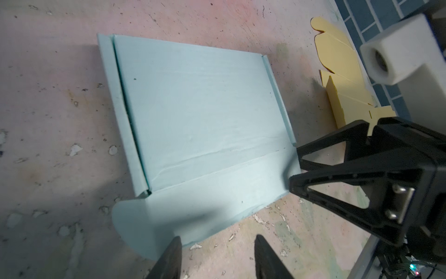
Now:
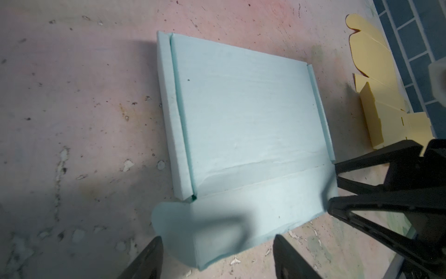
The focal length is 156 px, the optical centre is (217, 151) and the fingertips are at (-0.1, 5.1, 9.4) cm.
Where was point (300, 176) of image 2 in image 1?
[261, 160]
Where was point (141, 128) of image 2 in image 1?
[92, 114]
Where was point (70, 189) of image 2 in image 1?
[7, 172]
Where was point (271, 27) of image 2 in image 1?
[235, 25]
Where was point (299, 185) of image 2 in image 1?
[260, 170]
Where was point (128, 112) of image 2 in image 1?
[77, 98]
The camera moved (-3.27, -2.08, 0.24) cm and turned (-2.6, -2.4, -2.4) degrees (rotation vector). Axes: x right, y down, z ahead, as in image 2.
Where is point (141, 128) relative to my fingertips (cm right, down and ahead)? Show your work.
Same point in image 1: (92, 114)
Lens distortion: small
Without the rotation = (92, 114) rotated by (2.6, 2.4, 2.4) degrees = (103, 103)
Parallax in x = 103 - 141 = -38 px
Pixels from centre = 103 - 217 = -114 px
Depth = (focal length * move right - pixels from centre * move ahead) / parallax = (156 * (-3.27) - (-114) * 0.24) / (-38) = (-510.12 - (-27.36)) / (-38) = -482.76 / (-38) = 12.7 cm
Right of the camera = (x - centre x) * depth / focal length = (141 - 217) * 12.7 / 156 = -6.2 cm
Down from the camera = (y - centre y) * depth / focal length = (128 - 151) * 12.7 / 156 = -1.9 cm
From the fingertips = (right, down, depth) - fingertips = (-6.2, -1.9, 12.7) - (-0.1, 5.1, 9.4) = (-6.1, -7.0, 3.3) cm
Between the fingers? no
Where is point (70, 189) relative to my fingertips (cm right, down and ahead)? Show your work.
Same point in image 1: (7, 172)
Lens distortion: small
Without the rotation = (7, 172) rotated by (2.6, 2.4, 2.4) degrees = (25, 156)
Parallax in x = 25 - 70 = -45 px
Pixels from centre = 25 - 217 = -192 px
Depth = (focal length * move right - pixels from centre * move ahead) / parallax = (156 * (-3.27) - (-192) * 0.24) / (-45) = (-510.12 - (-46.08)) / (-45) = -464.04 / (-45) = 10.3 cm
Right of the camera ≈ -9.7 cm
Down from the camera ≈ 2.2 cm
From the fingertips = (right, down, depth) - fingertips = (-9.7, 2.2, 10.3) - (-0.1, 5.1, 9.4) = (-9.6, -2.9, 0.9) cm
Between the fingers? no
